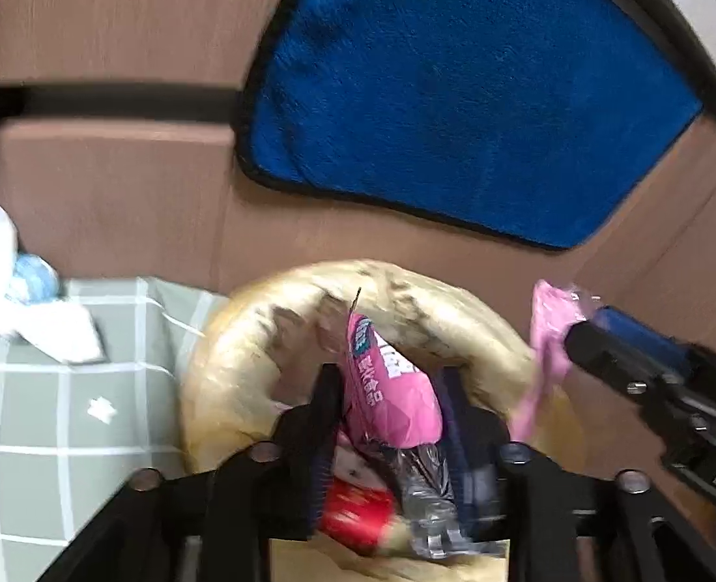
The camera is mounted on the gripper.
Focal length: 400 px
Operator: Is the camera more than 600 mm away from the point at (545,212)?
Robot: No
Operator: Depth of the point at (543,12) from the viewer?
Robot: 161 mm
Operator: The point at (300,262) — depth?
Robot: 277 mm
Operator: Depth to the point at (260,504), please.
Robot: 68 mm
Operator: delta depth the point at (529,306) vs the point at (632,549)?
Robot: 413 mm
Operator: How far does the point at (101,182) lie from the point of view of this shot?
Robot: 179 mm
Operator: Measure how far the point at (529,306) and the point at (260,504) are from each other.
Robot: 453 mm
